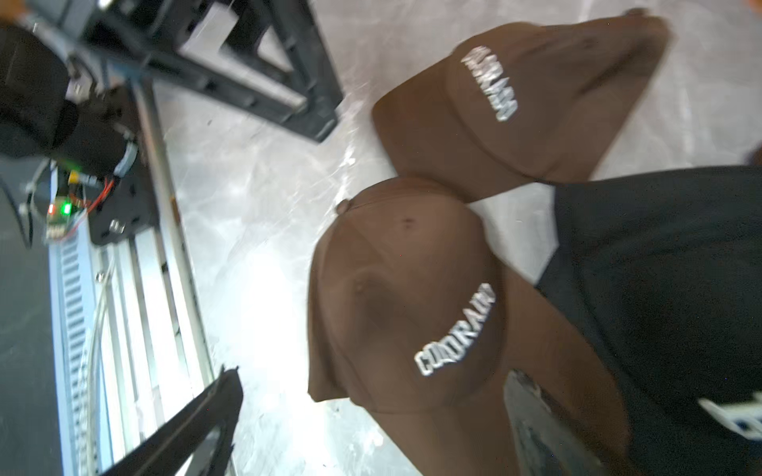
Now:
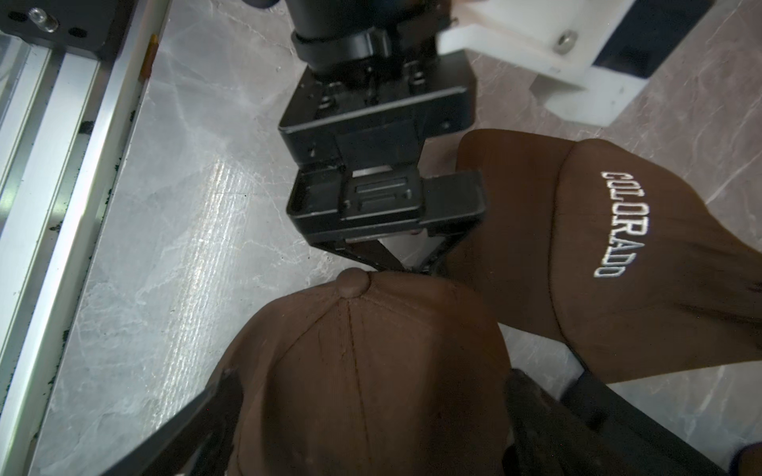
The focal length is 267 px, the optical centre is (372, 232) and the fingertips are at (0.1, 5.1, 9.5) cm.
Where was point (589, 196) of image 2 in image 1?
[462, 79]
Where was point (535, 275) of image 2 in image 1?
[470, 152]
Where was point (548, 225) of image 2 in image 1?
[454, 116]
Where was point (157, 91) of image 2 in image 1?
[188, 220]
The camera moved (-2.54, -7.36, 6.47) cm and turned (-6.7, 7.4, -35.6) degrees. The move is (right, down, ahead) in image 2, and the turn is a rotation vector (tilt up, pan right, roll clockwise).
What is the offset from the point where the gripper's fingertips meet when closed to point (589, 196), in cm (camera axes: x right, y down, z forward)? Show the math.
In image 1: (462, 79)
Lens distortion: small, but non-square pixels can throw off triangulation
Estimated depth ~ 18.5 cm
Right of the camera ~ 15.0 cm
Down from the camera ~ -2.3 cm
From the fingertips = (right, down, depth) - fingertips = (15.0, -2.3, 18.5) - (0.1, 5.1, 9.5) = (14.9, -7.4, 9.0) cm
Between the fingers? no
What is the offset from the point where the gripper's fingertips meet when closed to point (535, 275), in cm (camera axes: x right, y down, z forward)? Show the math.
In image 1: (470, 152)
Lens distortion: small, but non-square pixels can throw off triangulation
Estimated depth ~ 20.2 cm
Right of the camera ~ 12.3 cm
Down from the camera ~ 3.0 cm
From the fingertips = (right, down, depth) - fingertips = (12.3, 3.0, 20.2) - (0.1, 5.1, 9.5) = (12.2, -2.1, 10.7) cm
Between the fingers? no
